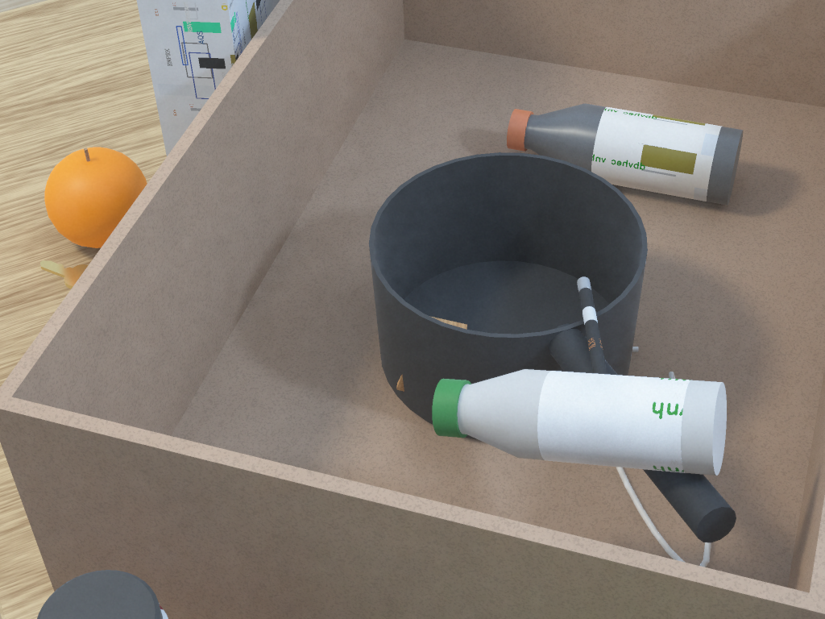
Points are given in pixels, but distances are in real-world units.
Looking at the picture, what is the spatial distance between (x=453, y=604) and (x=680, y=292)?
0.370 m

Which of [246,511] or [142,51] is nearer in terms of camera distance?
[246,511]

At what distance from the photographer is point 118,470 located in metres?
0.686

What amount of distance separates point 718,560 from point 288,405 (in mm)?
284

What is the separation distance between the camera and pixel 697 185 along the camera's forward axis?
100.3 centimetres

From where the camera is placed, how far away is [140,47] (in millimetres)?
1204

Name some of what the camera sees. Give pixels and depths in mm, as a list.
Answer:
- pen (591, 326): 792 mm

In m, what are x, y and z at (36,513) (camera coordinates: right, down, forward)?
(-0.197, 0.107, 0.740)

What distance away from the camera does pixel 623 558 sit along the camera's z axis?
0.609 metres

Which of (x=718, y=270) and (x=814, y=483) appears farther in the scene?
(x=718, y=270)

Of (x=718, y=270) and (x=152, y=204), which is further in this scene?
(x=718, y=270)

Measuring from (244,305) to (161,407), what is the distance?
0.406 ft

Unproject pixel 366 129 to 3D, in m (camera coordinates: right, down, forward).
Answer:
(-0.036, -0.142, 1.107)

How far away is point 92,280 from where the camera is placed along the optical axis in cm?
74.5

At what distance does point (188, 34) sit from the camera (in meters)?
0.901

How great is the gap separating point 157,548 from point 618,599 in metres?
0.244

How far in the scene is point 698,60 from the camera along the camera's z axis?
3.665 ft

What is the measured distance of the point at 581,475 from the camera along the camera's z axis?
2.802 feet
